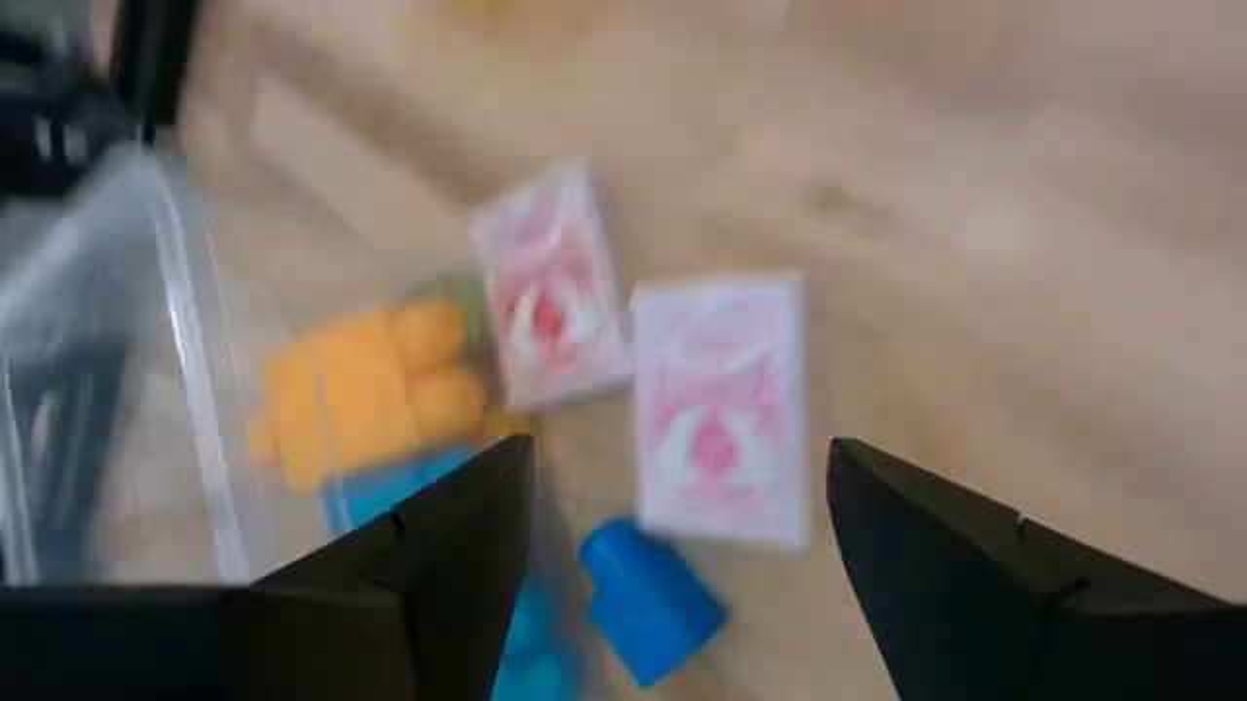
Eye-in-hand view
How long is the pink-white card near x=716, y=328, measured along its longest visible side? Roughly is fine.

9 cm.

